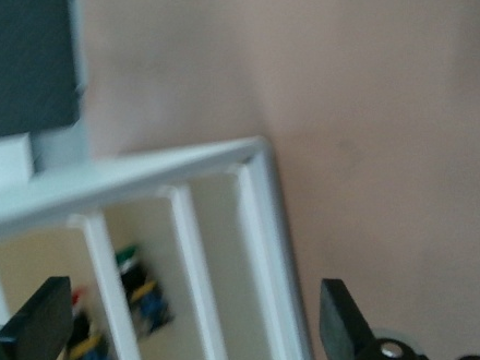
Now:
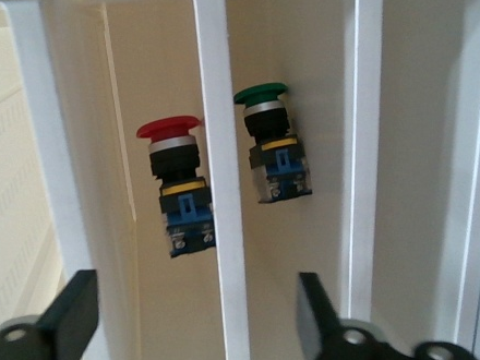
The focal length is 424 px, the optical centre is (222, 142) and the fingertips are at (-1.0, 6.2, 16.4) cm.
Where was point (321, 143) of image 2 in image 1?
[171, 279]
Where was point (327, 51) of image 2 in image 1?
[163, 222]
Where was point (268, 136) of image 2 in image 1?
[135, 287]
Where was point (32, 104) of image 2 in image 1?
out of view
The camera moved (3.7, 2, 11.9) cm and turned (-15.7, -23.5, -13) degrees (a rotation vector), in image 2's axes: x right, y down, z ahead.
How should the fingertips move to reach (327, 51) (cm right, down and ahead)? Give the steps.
Match in image 1: (163, 222)
Lens distortion: small
Corrected for the turn = (163, 222) rotated by (15.7, 23.5, 13) degrees = (336, 109)
Parallax in y = 109 - 51 = 58 px
Pixels from centre = 109 - 142 = -33 px
Depth = (focal length * move down - pixels from centre * move ahead) / parallax = (424 * 2 - (-33) * 11.9) / 58 = (848 - (-392.7)) / 58 = 1240.7 / 58 = 21.4 cm
Right of the camera = (x - centre x) * depth / focal length = (327 - 222) * 21.4 / 424 = 5.3 cm
Down from the camera = (y - centre y) * depth / focal length = (51 - 142) * 21.4 / 424 = -4.6 cm
From the fingertips = (right, down, depth) - fingertips = (5.3, -4.6, 21.4) - (-1.0, 6.2, 16.4) = (6.3, -10.8, 5.0) cm
Is that point where the fingertips would close? no
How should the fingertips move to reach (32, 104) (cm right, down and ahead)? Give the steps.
Match in image 1: out of view, so can't triangulate
Estimated depth ~ 15.2 cm
Right of the camera = (x - centre x) * depth / focal length = (32 - 222) * 15.2 / 424 = -6.8 cm
Down from the camera = (y - centre y) * depth / focal length = (104 - 142) * 15.2 / 424 = -1.4 cm
From the fingertips = (right, down, depth) - fingertips = (-6.8, -1.4, 15.2) - (-1.0, 6.2, 16.4) = (-5.8, -7.6, -1.2) cm
Is that point where the fingertips would close? no
